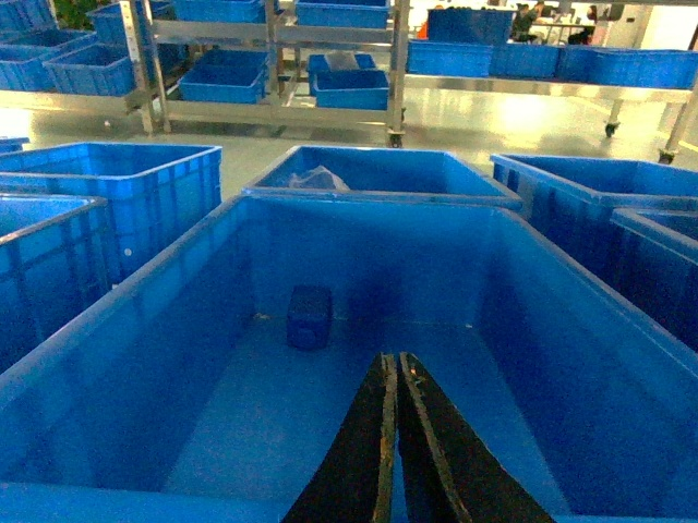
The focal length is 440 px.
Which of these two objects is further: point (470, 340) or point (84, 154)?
point (84, 154)

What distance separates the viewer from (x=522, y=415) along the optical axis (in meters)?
0.399

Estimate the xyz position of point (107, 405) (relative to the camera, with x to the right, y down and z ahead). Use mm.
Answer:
(-134, 72, 235)

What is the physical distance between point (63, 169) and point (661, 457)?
3.436 ft

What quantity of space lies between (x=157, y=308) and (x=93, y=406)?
0.083 meters

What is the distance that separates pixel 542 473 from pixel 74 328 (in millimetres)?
336

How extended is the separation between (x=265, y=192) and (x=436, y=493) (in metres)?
0.491

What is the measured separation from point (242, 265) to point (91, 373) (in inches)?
11.39

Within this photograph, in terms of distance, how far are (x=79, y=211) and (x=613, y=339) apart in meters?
0.472

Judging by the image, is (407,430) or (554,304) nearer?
(407,430)

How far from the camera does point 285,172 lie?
0.754 meters

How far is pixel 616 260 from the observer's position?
1.691 feet

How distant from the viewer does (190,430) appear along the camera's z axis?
1.191 ft

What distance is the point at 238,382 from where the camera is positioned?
436mm

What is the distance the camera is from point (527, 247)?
1.353 ft

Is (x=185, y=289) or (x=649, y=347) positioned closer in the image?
(x=649, y=347)

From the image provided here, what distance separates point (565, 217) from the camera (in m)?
0.628

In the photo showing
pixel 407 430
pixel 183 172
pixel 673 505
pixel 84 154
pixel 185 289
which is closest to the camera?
pixel 407 430

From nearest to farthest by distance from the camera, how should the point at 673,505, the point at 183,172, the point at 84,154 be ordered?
the point at 673,505
the point at 183,172
the point at 84,154

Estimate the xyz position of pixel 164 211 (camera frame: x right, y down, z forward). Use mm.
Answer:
(-303, -95, 688)

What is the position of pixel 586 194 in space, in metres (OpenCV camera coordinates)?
(0.290, -0.100, 0.560)

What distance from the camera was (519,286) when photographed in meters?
0.424

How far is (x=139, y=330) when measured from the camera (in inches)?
10.60
